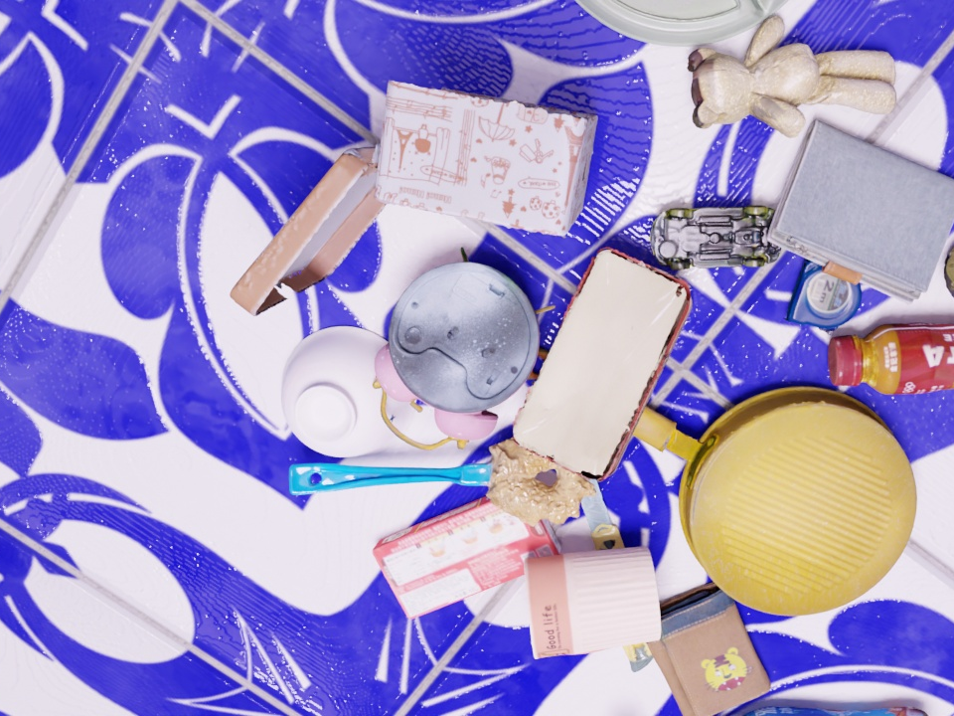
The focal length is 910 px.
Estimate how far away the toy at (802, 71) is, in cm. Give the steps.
Opposite edges: (687, 67), (894, 89)
True size ≈ 15.5 cm
Size in the image = √((894 - 687)² + (89 - 67)²) = 208 px
Distance = focal length · true size / size in the image = 910 · 15.5 / 208 = 67.8 cm
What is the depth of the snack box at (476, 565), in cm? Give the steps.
Opposite edges: (389, 585), (546, 523)
True size ≈ 15.0 cm
Size in the image = √((546 - 389)² + (585 - 523)²) = 169 px
Distance = focal length · true size / size in the image = 910 · 15.0 / 169 = 80.8 cm
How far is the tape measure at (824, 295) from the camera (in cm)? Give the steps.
Opposite edges: (794, 288), (857, 311)
True size ≈ 5.3 cm
Size in the image = √((857 - 794)² + (311 - 288)²) = 67 px
Distance = focal length · true size / size in the image = 910 · 5.3 / 67 = 72.0 cm
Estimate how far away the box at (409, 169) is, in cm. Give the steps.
Opposite edges: (240, 278), (587, 185)
True size ≈ 25.6 cm
Size in the image = √((587 - 240)² + (278 - 185)²) = 359 px
Distance = focal length · true size / size in the image = 910 · 25.6 / 359 = 64.9 cm
